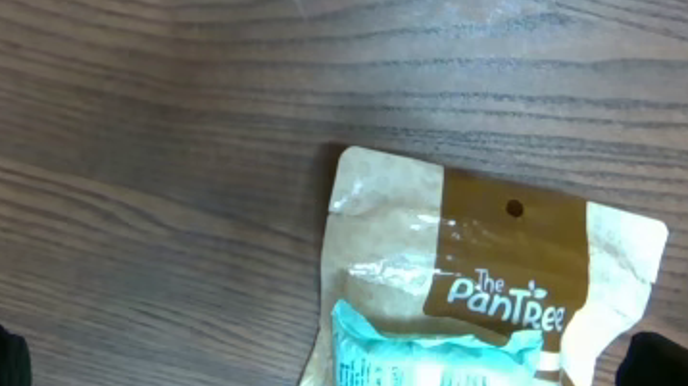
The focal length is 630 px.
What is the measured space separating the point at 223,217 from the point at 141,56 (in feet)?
0.261

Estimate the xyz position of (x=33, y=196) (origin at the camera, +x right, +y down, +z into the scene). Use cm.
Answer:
(-14.0, 0.2, 27.6)

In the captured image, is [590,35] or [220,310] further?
[220,310]

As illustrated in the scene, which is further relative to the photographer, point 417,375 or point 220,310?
point 220,310

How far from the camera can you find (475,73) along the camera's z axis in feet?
0.881

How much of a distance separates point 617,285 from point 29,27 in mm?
275

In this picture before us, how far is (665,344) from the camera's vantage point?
0.299 ft

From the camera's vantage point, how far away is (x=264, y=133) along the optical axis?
272 mm

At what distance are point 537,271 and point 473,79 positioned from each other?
0.275 feet

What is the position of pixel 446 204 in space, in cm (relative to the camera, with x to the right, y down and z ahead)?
(4.1, 0.4, 25.2)

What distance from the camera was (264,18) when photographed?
261mm

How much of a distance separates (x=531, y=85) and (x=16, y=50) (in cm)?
22.4

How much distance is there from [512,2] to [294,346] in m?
0.181

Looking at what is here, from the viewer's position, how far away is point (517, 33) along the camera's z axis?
0.265 metres

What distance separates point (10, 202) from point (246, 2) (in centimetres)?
14.0

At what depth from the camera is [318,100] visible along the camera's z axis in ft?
0.884

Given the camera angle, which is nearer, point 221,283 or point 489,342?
point 489,342

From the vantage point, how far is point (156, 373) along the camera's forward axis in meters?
0.297

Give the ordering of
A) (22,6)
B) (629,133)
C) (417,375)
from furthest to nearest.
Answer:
(629,133), (22,6), (417,375)

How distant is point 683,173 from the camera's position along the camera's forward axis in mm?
281

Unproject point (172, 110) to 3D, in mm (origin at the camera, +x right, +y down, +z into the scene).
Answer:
(-75, -36, 268)

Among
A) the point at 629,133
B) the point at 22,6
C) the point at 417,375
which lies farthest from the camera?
the point at 629,133

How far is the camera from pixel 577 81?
0.271m
